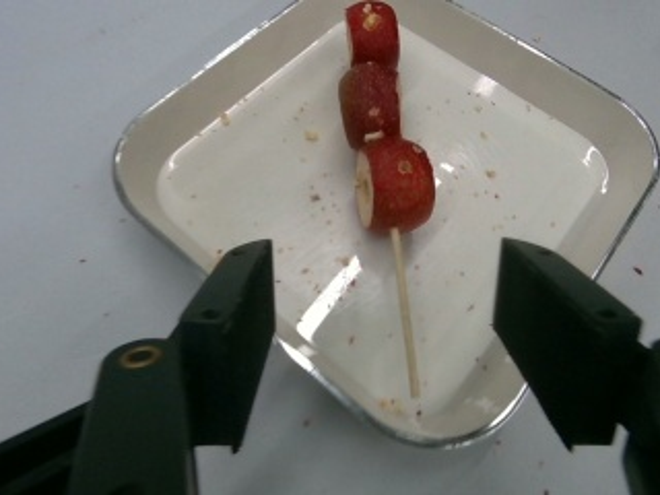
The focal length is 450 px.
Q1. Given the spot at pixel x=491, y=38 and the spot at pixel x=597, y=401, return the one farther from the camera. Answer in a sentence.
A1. Comparing the spot at pixel x=597, y=401 and the spot at pixel x=491, y=38, the more distant object is the spot at pixel x=491, y=38.

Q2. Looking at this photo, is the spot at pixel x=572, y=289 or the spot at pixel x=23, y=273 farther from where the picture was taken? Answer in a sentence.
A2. Of the spot at pixel x=572, y=289 and the spot at pixel x=23, y=273, the one sitting further away is the spot at pixel x=23, y=273.

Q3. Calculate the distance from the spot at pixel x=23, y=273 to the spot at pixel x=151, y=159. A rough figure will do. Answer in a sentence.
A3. The distance separating the spot at pixel x=23, y=273 and the spot at pixel x=151, y=159 is roughly 6 cm.

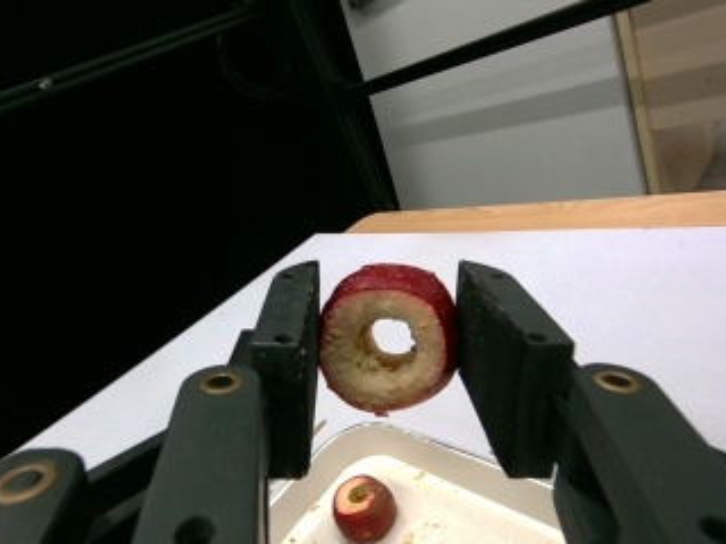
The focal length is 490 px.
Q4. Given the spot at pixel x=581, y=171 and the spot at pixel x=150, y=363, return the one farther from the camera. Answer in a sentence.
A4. Comparing the spot at pixel x=150, y=363 and the spot at pixel x=581, y=171, the more distant object is the spot at pixel x=581, y=171.

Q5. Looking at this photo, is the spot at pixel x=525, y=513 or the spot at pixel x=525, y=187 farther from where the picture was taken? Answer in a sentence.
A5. Of the spot at pixel x=525, y=513 and the spot at pixel x=525, y=187, the one sitting further away is the spot at pixel x=525, y=187.

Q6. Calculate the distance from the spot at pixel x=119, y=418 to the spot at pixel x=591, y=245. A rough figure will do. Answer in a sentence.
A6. The distance separating the spot at pixel x=119, y=418 and the spot at pixel x=591, y=245 is roughly 42 cm.

